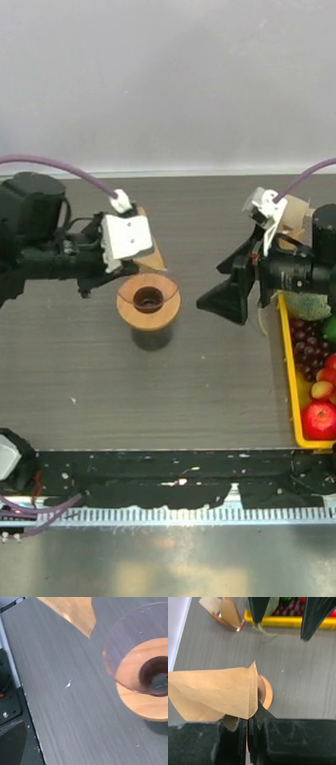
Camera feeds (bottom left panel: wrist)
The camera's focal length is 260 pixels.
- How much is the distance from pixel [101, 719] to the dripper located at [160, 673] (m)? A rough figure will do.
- ~0.18 m
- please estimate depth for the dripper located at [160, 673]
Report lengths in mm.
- ~348 mm
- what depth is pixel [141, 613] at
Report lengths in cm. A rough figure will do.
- ~31 cm
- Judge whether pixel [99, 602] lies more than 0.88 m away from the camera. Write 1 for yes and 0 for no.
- 0
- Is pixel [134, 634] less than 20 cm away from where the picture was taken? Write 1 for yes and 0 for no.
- 0
